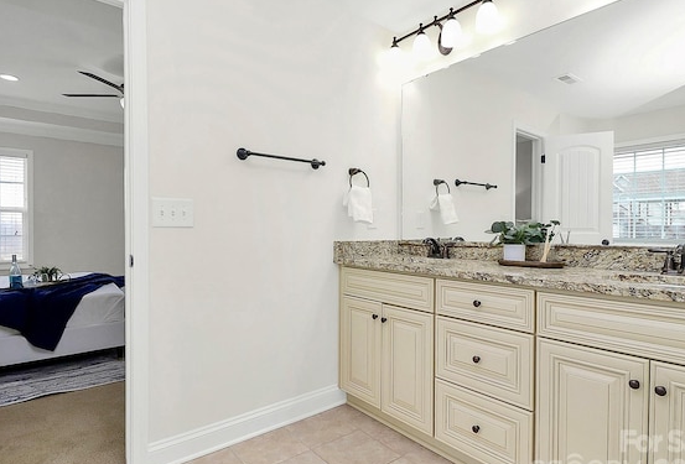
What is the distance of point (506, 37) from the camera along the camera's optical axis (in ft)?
6.69

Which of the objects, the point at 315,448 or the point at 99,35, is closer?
the point at 315,448

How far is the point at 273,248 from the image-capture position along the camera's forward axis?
2037mm

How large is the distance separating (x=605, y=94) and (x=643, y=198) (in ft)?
1.65

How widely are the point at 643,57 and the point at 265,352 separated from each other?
2.19m

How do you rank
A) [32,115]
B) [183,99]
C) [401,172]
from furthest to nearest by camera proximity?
[32,115]
[401,172]
[183,99]

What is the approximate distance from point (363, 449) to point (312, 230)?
1133 millimetres

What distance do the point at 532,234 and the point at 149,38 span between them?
1940mm

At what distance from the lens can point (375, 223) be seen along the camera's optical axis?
2.48 metres

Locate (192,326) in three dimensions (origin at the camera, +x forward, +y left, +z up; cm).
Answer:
(180, 69, -43)

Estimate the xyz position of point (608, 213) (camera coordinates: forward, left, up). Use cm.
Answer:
(168, -118, 8)

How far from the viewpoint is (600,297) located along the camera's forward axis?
121cm

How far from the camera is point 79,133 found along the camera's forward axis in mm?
4980

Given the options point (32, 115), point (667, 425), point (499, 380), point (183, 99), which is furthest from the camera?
point (32, 115)

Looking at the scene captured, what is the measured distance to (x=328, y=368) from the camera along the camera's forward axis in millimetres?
2270

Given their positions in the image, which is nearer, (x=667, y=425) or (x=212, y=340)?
(x=667, y=425)

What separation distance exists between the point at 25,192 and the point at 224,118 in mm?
4427

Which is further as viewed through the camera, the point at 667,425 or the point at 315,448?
the point at 315,448

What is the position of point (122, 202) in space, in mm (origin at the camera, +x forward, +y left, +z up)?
(5439, 3053, 411)

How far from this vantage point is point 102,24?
267 cm

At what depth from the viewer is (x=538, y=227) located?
1876 millimetres

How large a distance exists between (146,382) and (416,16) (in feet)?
8.06

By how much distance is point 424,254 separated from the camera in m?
2.44
